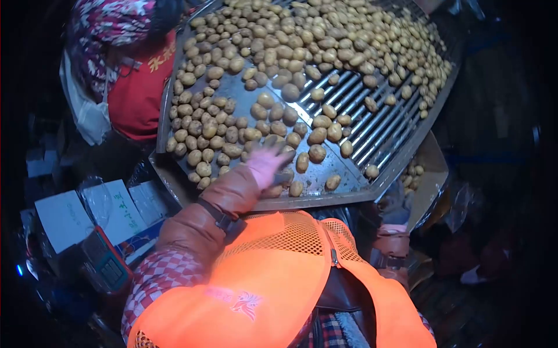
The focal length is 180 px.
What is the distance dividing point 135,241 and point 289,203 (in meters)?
0.69

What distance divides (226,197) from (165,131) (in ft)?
1.25

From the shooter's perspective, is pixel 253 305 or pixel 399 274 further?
pixel 399 274

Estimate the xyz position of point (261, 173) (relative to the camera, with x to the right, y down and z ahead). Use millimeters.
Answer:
(-28, 14, 443)

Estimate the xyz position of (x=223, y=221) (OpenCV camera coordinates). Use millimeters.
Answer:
(-107, 117, 365)

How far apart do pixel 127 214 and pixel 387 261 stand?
3.427ft

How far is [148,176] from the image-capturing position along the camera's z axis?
1.01 meters

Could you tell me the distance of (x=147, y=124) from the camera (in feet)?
1.65

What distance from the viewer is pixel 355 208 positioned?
0.86 meters

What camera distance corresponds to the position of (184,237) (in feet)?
0.88

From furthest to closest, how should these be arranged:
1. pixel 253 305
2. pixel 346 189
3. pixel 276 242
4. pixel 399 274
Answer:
pixel 346 189, pixel 399 274, pixel 276 242, pixel 253 305

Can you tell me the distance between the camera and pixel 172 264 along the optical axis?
0.640ft

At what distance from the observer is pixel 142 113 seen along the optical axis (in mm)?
451

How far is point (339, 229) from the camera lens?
18.43 inches

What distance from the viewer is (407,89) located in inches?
18.89

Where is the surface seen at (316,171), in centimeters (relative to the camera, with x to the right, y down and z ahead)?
(13.5, 1.1, 55.0)

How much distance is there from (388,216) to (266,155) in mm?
382

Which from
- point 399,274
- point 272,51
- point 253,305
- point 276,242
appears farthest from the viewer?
point 272,51

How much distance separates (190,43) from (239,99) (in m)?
0.33

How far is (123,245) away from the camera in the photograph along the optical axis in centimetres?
49.4

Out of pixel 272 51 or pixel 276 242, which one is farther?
pixel 272 51

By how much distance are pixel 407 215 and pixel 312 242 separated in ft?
1.07
